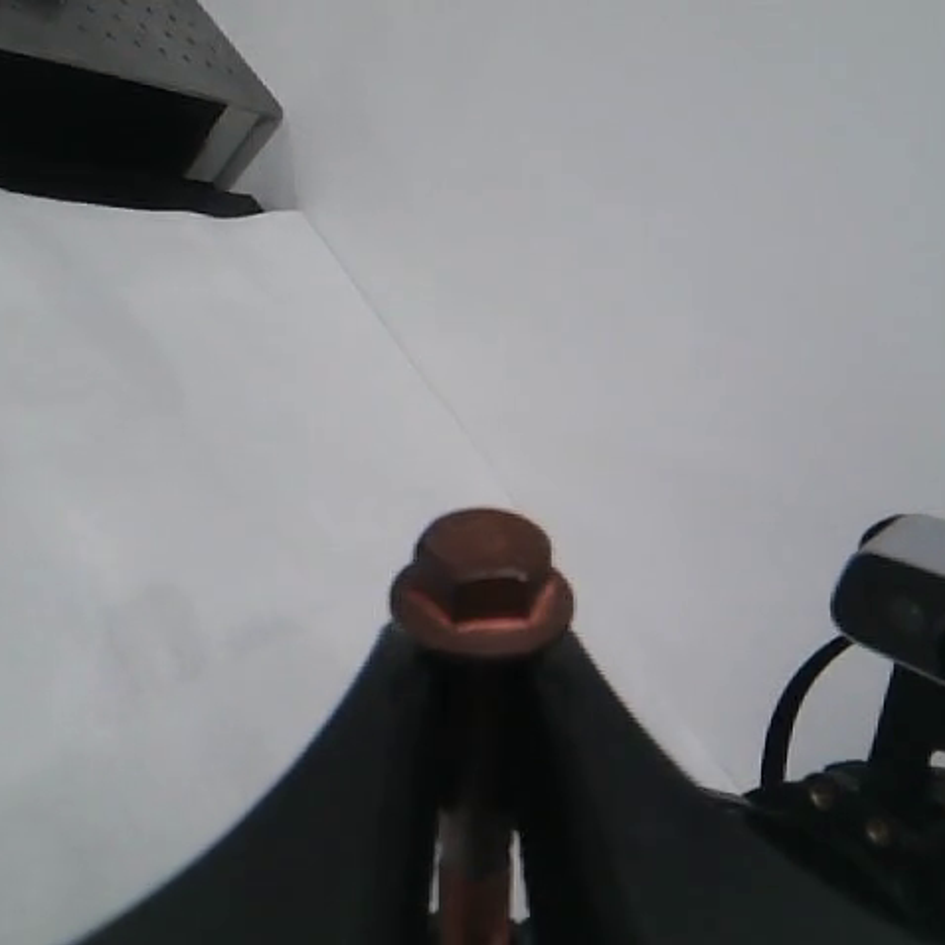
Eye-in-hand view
Estimate the distance between the camera and the bolt seen at (481, 592).
~10.5 centimeters
In the real world, how wide is the bolt seen at (481, 592)?
~1.9 centimeters
